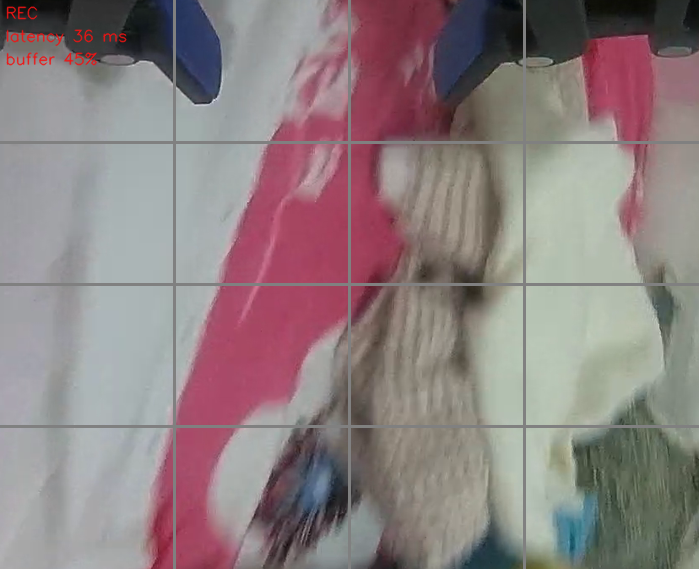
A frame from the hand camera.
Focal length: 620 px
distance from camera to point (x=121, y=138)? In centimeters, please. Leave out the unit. 23.7
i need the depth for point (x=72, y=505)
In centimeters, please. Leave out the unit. 26.3
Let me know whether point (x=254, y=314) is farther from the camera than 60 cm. no
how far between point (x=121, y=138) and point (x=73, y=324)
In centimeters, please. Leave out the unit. 7.8
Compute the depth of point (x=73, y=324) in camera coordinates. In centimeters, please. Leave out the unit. 24.0
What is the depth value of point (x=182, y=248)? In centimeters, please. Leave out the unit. 27.8
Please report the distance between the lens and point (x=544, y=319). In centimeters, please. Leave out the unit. 42.4
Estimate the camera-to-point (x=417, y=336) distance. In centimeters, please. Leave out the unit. 40.4
